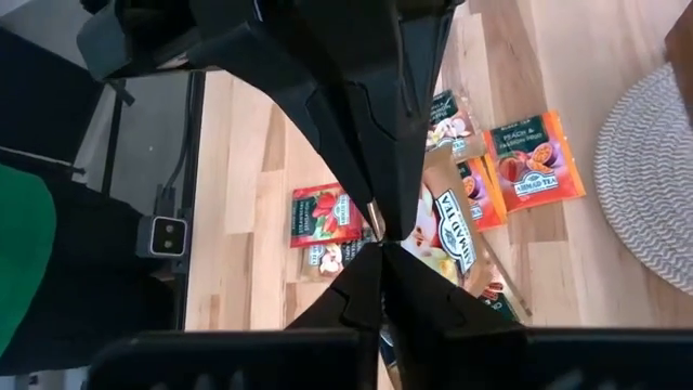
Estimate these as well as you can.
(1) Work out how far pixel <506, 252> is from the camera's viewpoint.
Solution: 29.4cm.
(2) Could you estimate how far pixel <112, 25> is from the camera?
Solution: 10.8cm.
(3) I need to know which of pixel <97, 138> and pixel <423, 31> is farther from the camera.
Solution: Pixel <97, 138>.
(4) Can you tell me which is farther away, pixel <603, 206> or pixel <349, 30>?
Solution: Pixel <603, 206>.
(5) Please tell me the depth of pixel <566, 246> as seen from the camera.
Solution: 27.8cm.
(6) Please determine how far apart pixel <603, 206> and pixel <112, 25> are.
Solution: 32.1cm.
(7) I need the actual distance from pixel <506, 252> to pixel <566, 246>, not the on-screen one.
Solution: 4.6cm.
